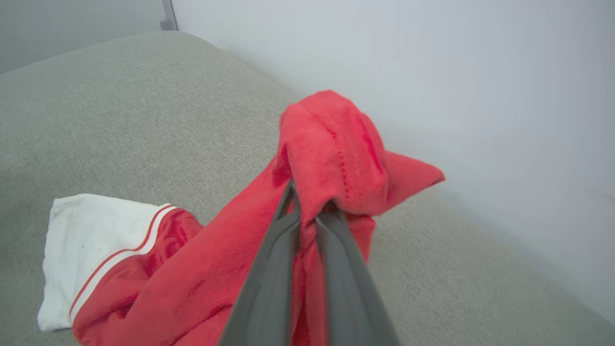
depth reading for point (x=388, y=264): 262 millimeters
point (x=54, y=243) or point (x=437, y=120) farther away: point (x=437, y=120)
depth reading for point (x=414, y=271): 262 millimeters
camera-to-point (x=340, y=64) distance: 506 millimeters
